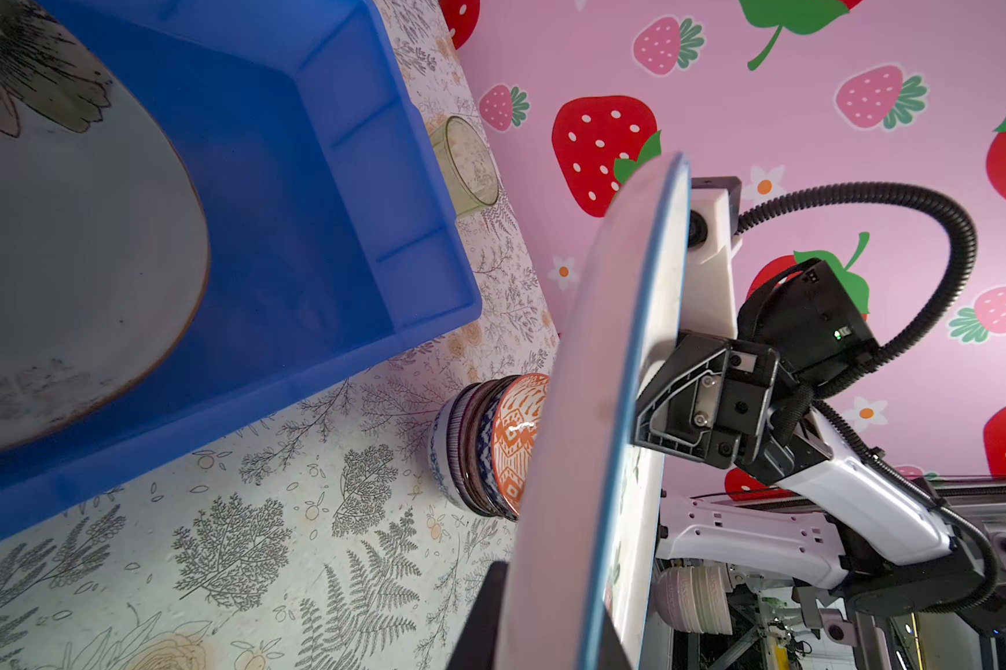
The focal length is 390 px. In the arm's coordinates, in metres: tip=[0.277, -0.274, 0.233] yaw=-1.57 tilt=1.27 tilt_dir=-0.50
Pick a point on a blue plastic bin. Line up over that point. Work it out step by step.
Blue plastic bin: at (268, 83)
Spot straight below the gripper: (160, 597)
Offset right in the image ≈ -0.066 m, ignoring height (the point only appears right of the landing spot because of the viewpoint)
Offset up in the image ≈ 0.330 m
Image right, in the arm's axes = (cos(yaw), sin(yaw)) = (cos(-1.57), sin(-1.57)) = (0.001, -1.000)
Image up, in the arm's axes = (-sin(yaw), cos(yaw)) = (1.000, 0.001)
Move = offset right × image right + offset up × image up = -0.066 × (0.001, -1.000) + 0.330 × (1.000, 0.001) = (0.330, 0.066) m
New position = tip + move = (0.277, -0.274) + (0.330, 0.066) = (0.607, -0.208) m
Length of the move = √(0.330² + 0.066²) = 0.337 m
Already lined up (within 0.02 m)? 0.337 ≥ 0.02, so no
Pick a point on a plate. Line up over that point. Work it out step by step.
Plate: at (106, 232)
Spot straight below the gripper: (160, 597)
Offset right in the image ≈ -0.089 m
Offset up in the image ≈ 0.142 m
Image right, in the arm's axes = (cos(yaw), sin(yaw)) = (cos(-1.57), sin(-1.57)) = (0.001, -1.000)
Image up, in the arm's axes = (-sin(yaw), cos(yaw)) = (1.000, 0.001)
Move = offset right × image right + offset up × image up = -0.089 × (0.001, -1.000) + 0.142 × (1.000, 0.001) = (0.142, 0.089) m
New position = tip + move = (0.277, -0.274) + (0.142, 0.089) = (0.419, -0.185) m
Length of the move = √(0.142² + 0.089²) = 0.168 m
Already lined up (within 0.02 m)? 0.168 ≥ 0.02, so no
